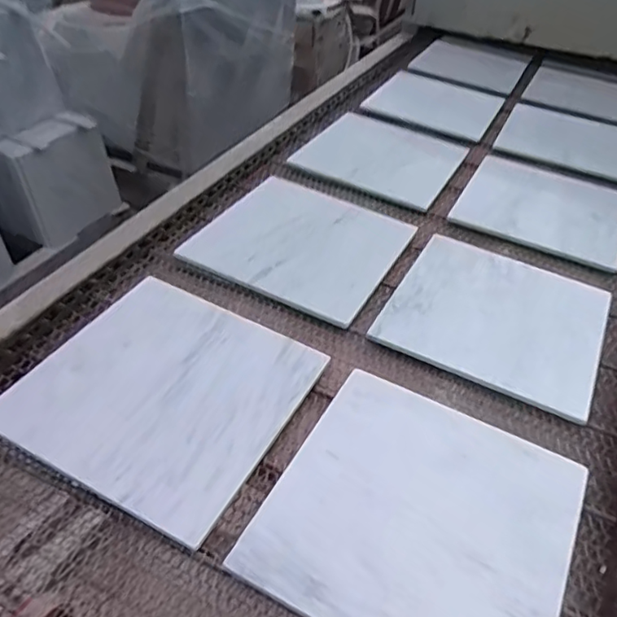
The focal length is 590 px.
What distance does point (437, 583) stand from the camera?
574mm

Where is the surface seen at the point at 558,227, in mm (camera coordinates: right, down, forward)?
(460, -149, 1080)

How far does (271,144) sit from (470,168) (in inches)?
16.34

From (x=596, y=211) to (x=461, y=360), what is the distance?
0.54 metres

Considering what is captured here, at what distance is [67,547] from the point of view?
1.942 ft

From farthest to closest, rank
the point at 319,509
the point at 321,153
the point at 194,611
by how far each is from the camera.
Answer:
the point at 321,153
the point at 319,509
the point at 194,611

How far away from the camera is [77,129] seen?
1744mm

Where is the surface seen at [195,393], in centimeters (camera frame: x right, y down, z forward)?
(-13.9, 10.5, 73.7)

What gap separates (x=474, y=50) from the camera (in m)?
1.77

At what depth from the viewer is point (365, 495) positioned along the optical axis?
0.64 meters

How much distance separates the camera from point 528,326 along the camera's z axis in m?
0.86

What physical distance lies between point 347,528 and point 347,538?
0.01 m

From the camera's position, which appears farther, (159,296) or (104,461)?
(159,296)

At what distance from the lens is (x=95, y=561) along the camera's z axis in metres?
0.58

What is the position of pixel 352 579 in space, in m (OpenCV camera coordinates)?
(0.043, 0.261, 0.575)

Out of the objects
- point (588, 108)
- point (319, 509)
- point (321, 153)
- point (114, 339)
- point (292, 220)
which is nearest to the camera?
point (319, 509)

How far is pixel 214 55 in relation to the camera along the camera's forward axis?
1970mm

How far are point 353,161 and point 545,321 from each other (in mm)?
531

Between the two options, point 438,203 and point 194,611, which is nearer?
point 194,611

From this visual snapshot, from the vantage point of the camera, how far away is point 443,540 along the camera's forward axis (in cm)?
60.8

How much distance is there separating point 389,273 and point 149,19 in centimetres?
122.5

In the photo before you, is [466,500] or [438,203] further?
[438,203]

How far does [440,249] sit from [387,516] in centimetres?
49.8
